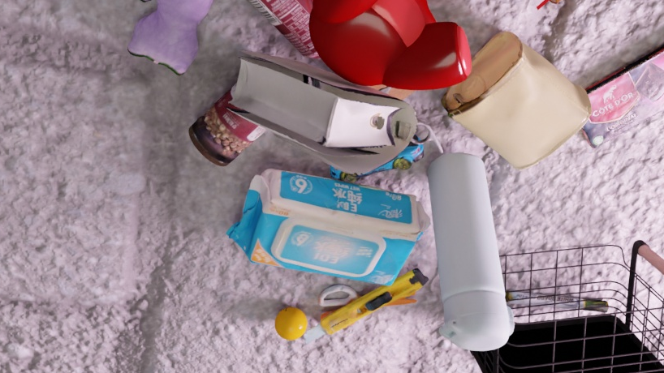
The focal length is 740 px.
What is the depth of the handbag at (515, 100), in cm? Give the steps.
Opposite edges: (475, 54), (576, 134)
Real span across the view ≈ 13.5 cm
Span in pixels = √((576 − 475)² + (134 − 54)²) = 129 px
Distance from the camera = focal length × real span ÷ span in pixels = 740 × 13.5 ÷ 129 = 77.4 cm
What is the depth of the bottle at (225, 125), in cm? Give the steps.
Opposite edges: (202, 155), (244, 118)
Real span across the view ≈ 5.7 cm
Span in pixels = √((244 − 202)² + (155 − 118)²) = 56 px
Distance from the camera = focal length × real span ÷ span in pixels = 740 × 5.7 ÷ 56 = 75.3 cm
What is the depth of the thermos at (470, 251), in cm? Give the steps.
Opposite edges: (462, 152), (477, 351)
Real span across the view ≈ 21.2 cm
Span in pixels = √((477 − 462)² + (351 − 152)²) = 200 px
Distance from the camera = focal length × real span ÷ span in pixels = 740 × 21.2 ÷ 200 = 78.4 cm
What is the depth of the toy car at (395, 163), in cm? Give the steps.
Opposite edges: (330, 175), (427, 139)
Real span across the view ≈ 11.2 cm
Span in pixels = √((427 − 330)² + (175 − 139)²) = 103 px
Distance from the camera = focal length × real span ÷ span in pixels = 740 × 11.2 ÷ 103 = 80.5 cm
